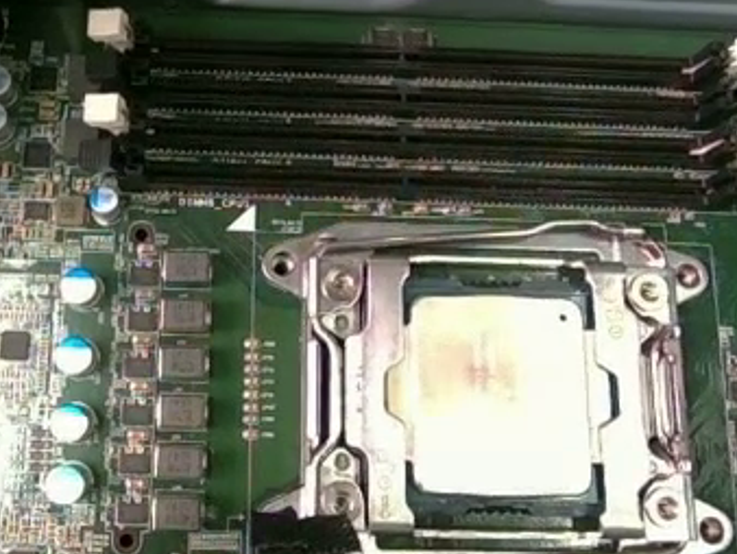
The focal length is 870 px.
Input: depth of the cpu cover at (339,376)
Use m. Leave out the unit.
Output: 0.189
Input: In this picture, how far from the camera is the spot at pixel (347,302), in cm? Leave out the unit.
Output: 19.1
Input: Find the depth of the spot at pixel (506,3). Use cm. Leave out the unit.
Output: 21.0
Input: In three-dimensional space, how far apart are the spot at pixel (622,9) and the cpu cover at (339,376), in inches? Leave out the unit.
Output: 4.4
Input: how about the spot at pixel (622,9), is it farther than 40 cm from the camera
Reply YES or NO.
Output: NO
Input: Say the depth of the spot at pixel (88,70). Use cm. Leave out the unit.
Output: 17.8
